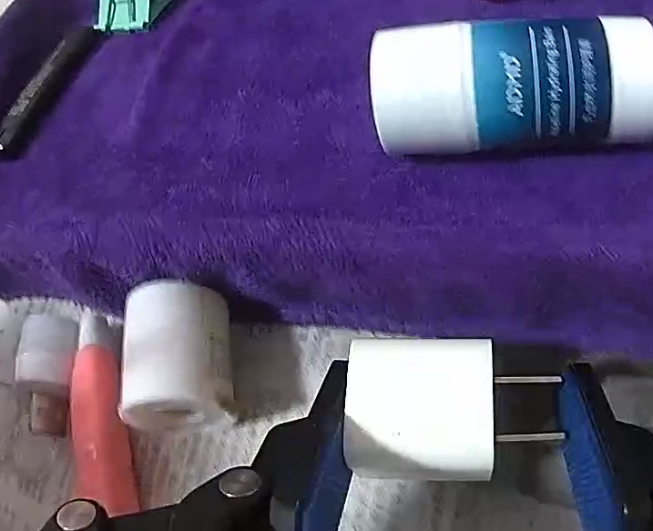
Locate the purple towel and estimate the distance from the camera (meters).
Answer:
(305, 180), 0.169 meters

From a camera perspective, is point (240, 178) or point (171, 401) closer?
point (171, 401)

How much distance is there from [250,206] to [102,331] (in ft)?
0.195

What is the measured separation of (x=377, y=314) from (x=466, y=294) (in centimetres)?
2.5

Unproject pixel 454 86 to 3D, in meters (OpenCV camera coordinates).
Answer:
(0.030, -0.043, 0.128)

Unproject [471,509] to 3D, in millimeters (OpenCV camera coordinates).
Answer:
(30, 56, 115)

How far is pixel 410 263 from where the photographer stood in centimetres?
11.0

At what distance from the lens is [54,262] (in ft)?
0.493

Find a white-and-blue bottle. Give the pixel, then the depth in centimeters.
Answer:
(515, 84), 12.4 centimeters

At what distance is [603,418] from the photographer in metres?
0.088

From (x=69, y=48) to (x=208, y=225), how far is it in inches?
7.29

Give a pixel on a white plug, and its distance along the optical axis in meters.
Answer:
(418, 407), 0.100 meters

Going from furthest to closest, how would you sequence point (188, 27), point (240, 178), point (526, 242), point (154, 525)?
1. point (188, 27)
2. point (240, 178)
3. point (526, 242)
4. point (154, 525)

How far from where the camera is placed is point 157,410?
12.8 cm

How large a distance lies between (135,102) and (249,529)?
19.0cm

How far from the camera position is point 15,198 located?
0.711ft

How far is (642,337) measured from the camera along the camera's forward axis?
0.108 metres

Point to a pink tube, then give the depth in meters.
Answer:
(100, 424), 0.138 meters

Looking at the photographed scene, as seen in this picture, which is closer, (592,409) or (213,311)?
(592,409)

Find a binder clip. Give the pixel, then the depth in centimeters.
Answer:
[130,3], 24.3 centimeters

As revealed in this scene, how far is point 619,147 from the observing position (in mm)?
138

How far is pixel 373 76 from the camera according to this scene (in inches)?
5.33

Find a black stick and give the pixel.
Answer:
[36,94]
